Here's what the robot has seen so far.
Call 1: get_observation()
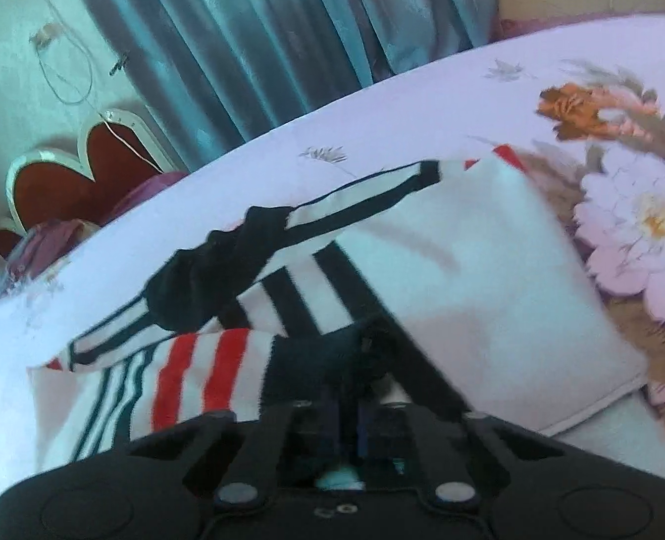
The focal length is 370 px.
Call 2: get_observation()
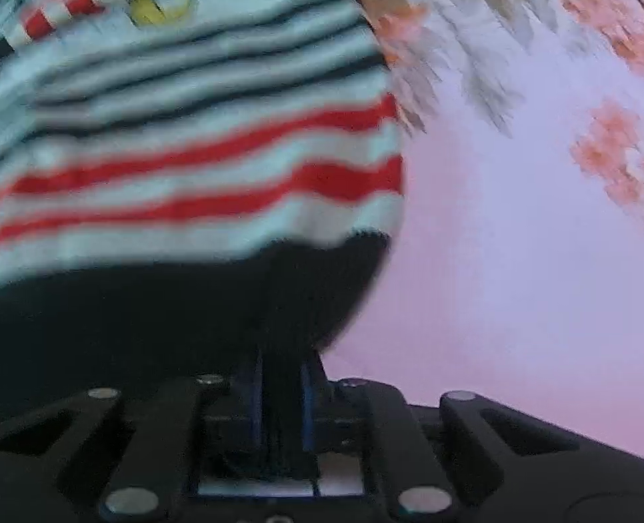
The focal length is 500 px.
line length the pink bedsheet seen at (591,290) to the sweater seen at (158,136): 21.2 centimetres
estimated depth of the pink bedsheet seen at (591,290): 17.2 centimetres
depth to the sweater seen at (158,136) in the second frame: 23.7 centimetres
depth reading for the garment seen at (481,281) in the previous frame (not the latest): 16.9 centimetres
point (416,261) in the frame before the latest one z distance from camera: 19.7 centimetres
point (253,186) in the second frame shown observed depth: 21.1 centimetres
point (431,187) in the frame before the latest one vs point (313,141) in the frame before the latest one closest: Point (431,187) in the frame before the latest one
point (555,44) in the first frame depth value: 34.4 centimetres
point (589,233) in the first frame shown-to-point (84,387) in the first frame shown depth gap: 9.3 centimetres
